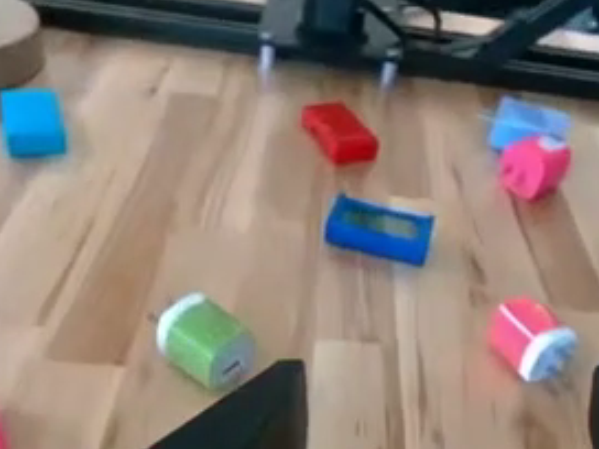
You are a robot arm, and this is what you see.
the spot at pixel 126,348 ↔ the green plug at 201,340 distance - 5 centimetres
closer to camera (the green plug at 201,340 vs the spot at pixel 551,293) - The green plug at 201,340
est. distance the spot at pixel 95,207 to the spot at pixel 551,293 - 28 centimetres
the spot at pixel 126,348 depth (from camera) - 35 centimetres
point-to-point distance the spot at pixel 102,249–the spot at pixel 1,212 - 7 centimetres
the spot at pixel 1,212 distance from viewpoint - 44 centimetres
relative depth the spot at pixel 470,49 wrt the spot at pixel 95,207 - 21 centimetres
